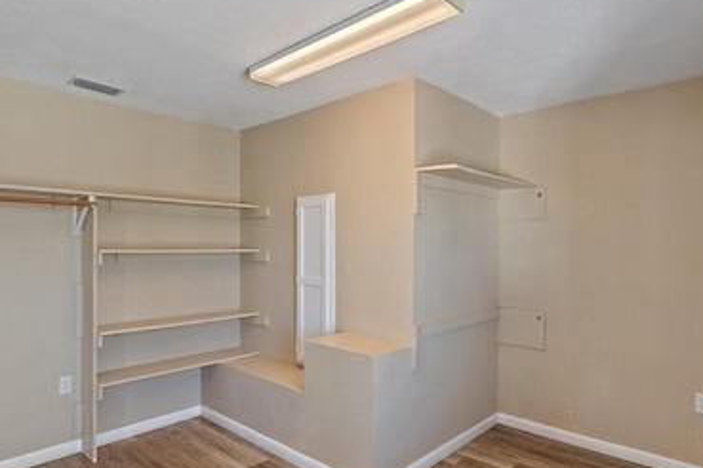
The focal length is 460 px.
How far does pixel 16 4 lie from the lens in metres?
2.09

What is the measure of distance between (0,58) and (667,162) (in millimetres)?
3980

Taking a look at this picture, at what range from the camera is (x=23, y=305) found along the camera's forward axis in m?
2.95

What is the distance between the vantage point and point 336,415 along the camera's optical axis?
106 inches

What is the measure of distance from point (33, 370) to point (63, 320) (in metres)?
0.35

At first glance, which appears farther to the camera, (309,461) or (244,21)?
(309,461)

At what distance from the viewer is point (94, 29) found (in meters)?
2.30

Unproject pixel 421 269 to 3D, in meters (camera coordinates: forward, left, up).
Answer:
(2.83, -0.45, -0.23)

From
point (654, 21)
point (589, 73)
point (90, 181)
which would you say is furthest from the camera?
point (90, 181)

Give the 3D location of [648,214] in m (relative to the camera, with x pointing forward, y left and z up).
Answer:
(2.89, -1.93, 0.12)

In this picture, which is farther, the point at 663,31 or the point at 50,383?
the point at 50,383

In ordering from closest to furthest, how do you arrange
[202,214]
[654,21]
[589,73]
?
[654,21] < [589,73] < [202,214]

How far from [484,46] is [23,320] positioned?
10.6 ft

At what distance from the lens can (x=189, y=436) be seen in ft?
11.1

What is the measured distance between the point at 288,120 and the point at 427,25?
5.87 ft

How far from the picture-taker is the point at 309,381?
285 centimetres

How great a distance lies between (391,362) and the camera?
260 centimetres

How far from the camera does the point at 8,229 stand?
2.92 meters

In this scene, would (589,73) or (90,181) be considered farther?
(90,181)

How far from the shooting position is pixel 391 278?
287 cm

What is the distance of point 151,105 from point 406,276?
2.26 m

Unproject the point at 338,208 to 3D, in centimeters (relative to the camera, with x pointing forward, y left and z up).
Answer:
(321, 8, 17)

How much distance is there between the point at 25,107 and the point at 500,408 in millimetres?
3955
